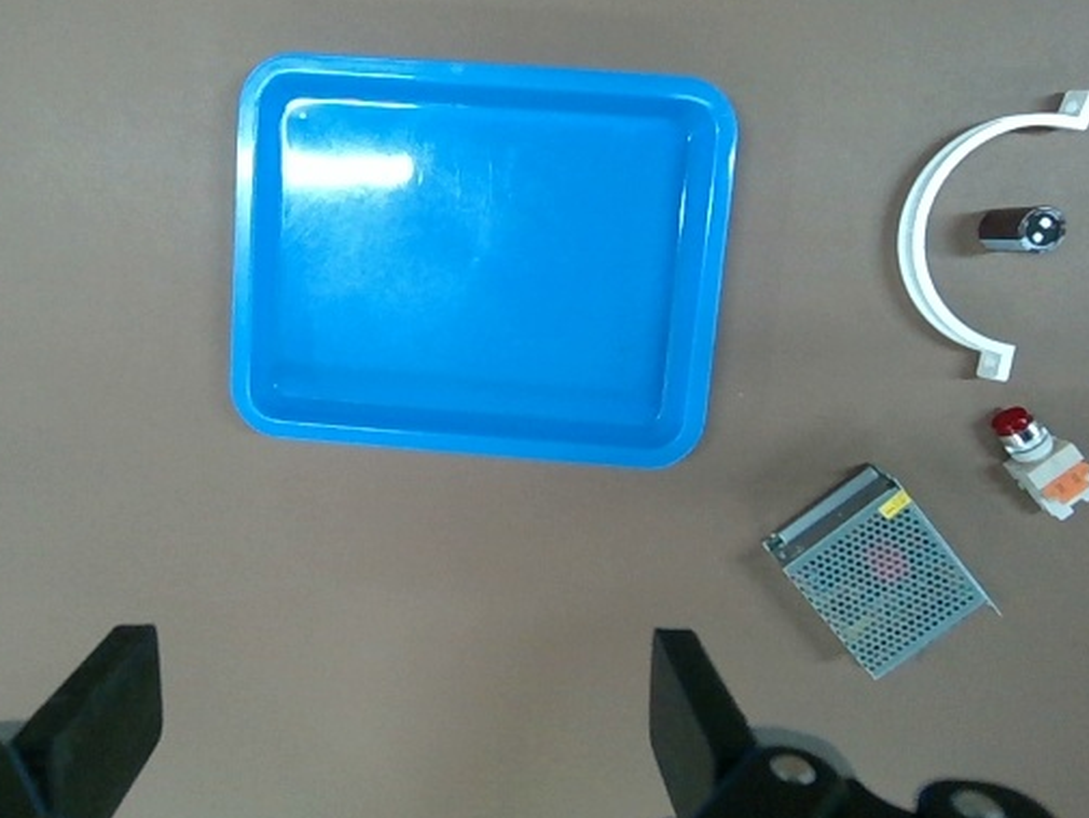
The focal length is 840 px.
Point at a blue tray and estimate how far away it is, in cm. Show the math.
Position in the image: (481, 247)
Endpoints: (235, 244), (721, 275)
Apparent size = sqrt((721 - 235)**2 + (275 - 244)**2) = 487 px
Actual size ~ 33.4 cm
Distance = focal length * actual size / apparent size = 840 * 33.4 / 487 = 57.6 cm
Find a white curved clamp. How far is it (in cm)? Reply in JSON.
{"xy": [1081, 102], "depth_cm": 53.8}
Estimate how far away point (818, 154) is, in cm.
57.4
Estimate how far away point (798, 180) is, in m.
0.578
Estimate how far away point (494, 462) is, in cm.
61.9
